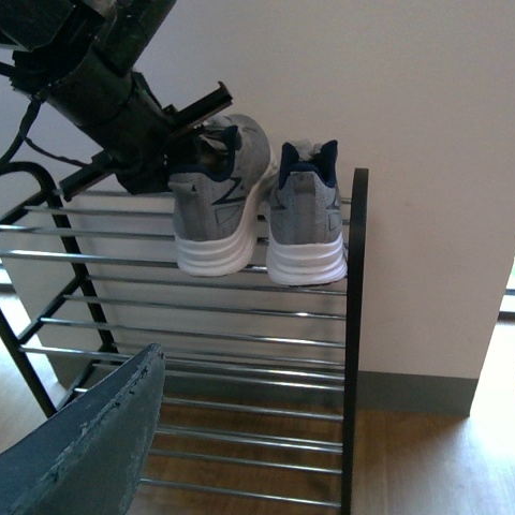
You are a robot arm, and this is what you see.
<question>Of the sneaker at column 305, row 254 and the rack, which has the smaller depth?</question>
<answer>sneaker</answer>
<question>Check whether the width of the sneaker at column 305, row 254 is under 5 cm.</question>
<answer>no</answer>
<question>Judging from the image, how far is the rack at column 262, row 353 from the sneaker at column 305, row 254 in centimeters? Number only.</question>
<answer>47.5</answer>
